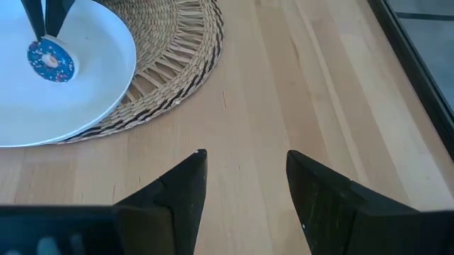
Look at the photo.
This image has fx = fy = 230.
[INFO] the blue donut lateral side vs the fingertips: left
[INFO] the blue donut range from camera: 23 cm
[INFO] fingers-to-blue donut vertical offset, gripper frame: up: 4 cm
